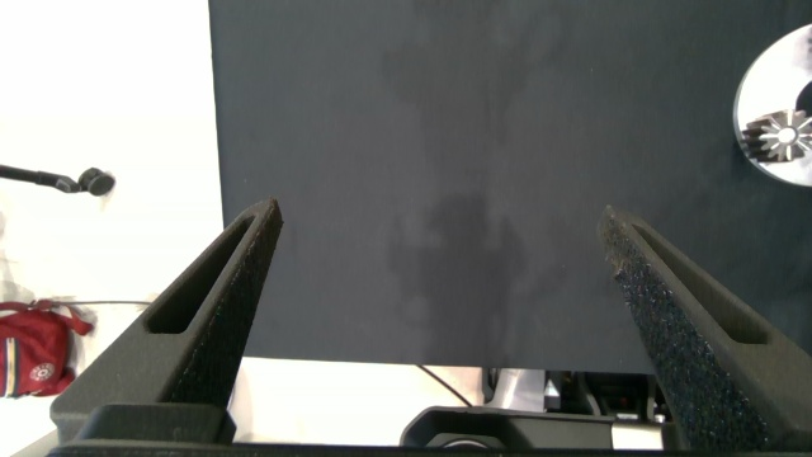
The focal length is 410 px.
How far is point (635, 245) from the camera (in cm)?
10.5
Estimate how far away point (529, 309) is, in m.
0.428
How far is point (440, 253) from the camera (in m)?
0.437
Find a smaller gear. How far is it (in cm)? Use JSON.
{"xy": [777, 133], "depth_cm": 35.3}
